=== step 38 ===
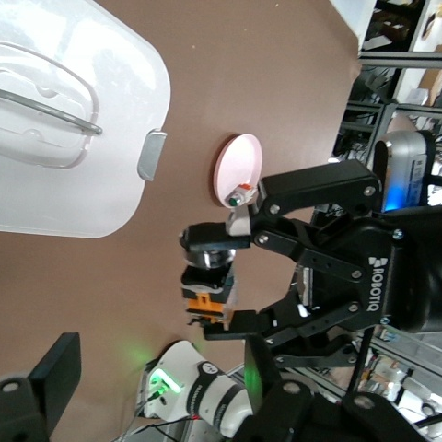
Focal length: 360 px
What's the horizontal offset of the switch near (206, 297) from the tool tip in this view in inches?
1.1in right
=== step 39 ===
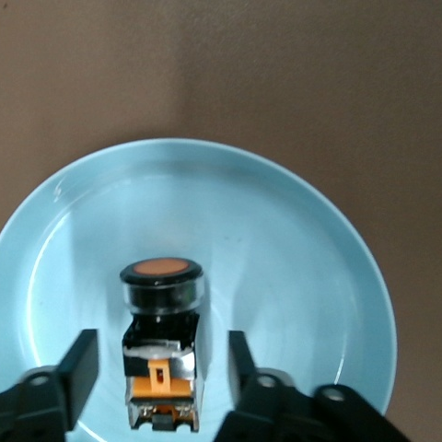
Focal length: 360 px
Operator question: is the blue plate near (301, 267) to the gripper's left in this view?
no
